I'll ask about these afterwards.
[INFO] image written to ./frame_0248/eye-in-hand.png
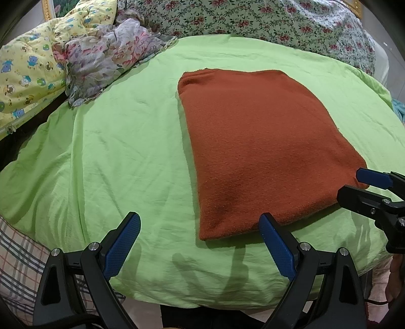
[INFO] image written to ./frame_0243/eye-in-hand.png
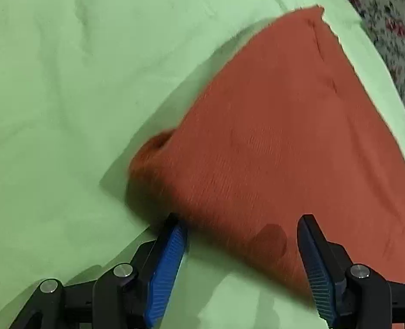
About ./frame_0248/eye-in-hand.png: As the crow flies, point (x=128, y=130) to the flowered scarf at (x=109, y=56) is 32.7 cm.
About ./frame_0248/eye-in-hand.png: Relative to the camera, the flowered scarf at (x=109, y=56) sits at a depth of 32.0 cm.
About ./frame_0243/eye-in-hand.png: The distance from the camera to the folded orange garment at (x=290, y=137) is 17.2 cm.
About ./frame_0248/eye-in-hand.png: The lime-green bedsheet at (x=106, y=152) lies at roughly 22.1 cm from the camera.
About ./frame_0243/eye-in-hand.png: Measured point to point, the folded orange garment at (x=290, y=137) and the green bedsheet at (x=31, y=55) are 16.9 cm apart.
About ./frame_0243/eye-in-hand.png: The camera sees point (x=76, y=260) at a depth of 10.6 cm.
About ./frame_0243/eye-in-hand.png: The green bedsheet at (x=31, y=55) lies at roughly 11.2 cm from the camera.
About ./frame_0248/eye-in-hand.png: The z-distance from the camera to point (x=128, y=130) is 25.0 cm.
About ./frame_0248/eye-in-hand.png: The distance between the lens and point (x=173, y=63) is 35.7 cm.
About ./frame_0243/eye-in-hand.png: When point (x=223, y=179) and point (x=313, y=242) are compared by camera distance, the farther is point (x=223, y=179).
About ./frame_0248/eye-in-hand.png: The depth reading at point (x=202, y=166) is 16.6 cm.
